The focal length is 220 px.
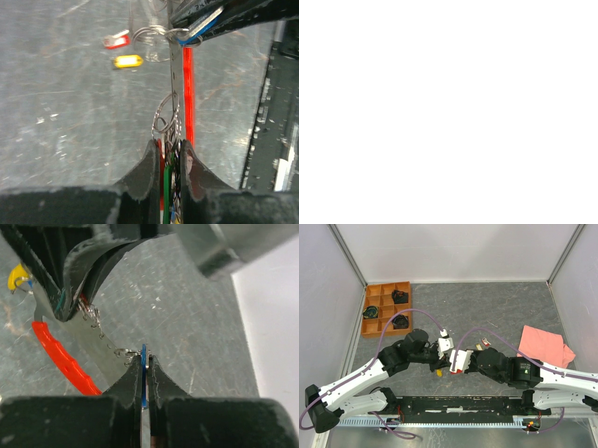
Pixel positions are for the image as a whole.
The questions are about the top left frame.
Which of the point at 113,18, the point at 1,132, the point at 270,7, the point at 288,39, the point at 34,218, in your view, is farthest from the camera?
the point at 113,18

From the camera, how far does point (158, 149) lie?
12.1 centimetres

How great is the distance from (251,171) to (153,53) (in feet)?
0.872

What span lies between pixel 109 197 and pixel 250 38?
434 millimetres

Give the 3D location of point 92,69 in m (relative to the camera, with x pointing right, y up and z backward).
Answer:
(-0.101, 0.078, -0.417)

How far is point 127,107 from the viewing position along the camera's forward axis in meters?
0.389

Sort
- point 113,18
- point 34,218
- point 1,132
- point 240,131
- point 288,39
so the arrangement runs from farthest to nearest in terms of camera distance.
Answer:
1. point 113,18
2. point 1,132
3. point 288,39
4. point 240,131
5. point 34,218

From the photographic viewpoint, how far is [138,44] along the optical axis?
0.419m

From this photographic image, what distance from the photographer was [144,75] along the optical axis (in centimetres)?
40.0

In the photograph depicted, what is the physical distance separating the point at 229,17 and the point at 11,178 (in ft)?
1.372

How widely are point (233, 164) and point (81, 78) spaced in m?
0.304

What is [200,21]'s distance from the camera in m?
0.093

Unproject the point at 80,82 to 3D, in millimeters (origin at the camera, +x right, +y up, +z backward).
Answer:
(-122, 53, -413)

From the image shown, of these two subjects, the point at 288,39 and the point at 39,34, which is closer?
the point at 288,39

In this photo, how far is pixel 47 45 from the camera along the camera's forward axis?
443mm

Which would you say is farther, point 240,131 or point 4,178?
point 4,178

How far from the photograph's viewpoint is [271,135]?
0.342m

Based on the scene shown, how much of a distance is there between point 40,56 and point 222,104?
0.345 metres

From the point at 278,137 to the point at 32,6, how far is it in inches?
20.81

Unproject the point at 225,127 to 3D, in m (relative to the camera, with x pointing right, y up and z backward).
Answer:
(0.127, -0.026, -0.356)

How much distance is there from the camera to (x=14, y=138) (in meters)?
0.401

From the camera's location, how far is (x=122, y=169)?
36.2 cm

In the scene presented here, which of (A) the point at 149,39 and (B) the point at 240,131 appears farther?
(A) the point at 149,39
